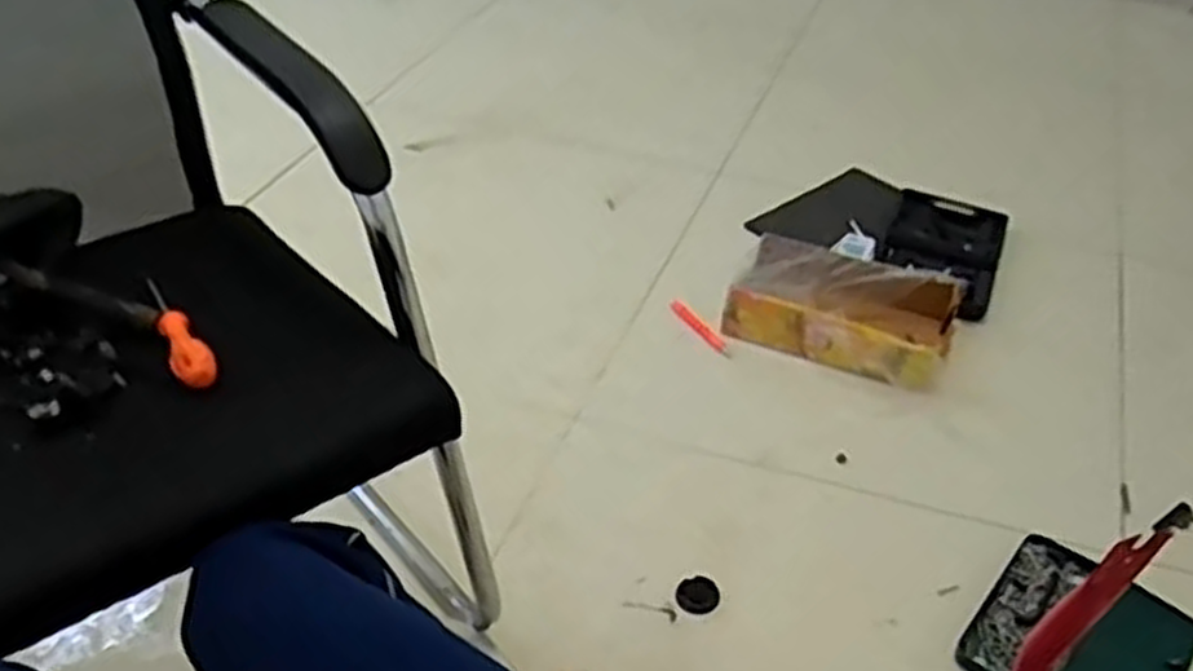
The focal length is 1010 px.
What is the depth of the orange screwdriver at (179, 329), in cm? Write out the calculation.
Edge pixels: (148, 284), (218, 378)
True size parallel to the image plane ~ 10.2 cm
Size in the image = sqrt((218 - 148)**2 + (378 - 284)**2) = 117 px
Depth = focal length * true size / size in the image = 1010 * 10.2 / 117 = 88.1 cm
